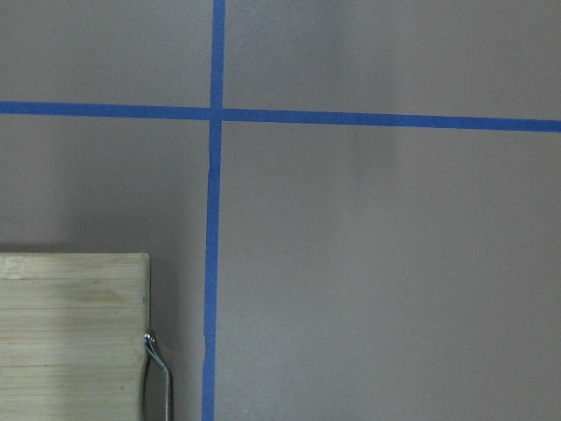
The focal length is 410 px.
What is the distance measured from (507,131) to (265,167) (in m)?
0.213

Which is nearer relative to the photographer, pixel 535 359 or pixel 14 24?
pixel 14 24

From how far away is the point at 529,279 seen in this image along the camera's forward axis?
1.165 ft

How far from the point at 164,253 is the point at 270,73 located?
0.175 m

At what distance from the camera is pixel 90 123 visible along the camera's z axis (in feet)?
1.091

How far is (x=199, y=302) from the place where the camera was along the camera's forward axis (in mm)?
338

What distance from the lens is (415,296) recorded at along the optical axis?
349 mm

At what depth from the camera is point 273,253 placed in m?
0.342

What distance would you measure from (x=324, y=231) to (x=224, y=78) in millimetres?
153

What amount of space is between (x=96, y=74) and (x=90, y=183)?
0.090 metres

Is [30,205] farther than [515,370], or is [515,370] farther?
[515,370]

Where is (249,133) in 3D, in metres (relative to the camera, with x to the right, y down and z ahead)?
(-0.027, -0.063, 0.340)

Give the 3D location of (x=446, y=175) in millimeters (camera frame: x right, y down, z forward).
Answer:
(142, -29, 350)

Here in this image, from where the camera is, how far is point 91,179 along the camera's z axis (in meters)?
0.333

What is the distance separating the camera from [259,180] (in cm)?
34.1

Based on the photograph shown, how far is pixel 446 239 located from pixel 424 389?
0.430ft

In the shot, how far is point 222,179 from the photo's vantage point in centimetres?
33.9

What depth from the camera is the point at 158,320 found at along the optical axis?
0.336 meters

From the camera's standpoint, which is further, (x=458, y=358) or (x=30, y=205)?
(x=458, y=358)

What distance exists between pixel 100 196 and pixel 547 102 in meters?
0.392

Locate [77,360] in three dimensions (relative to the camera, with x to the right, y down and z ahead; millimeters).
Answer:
(-159, 118, 315)
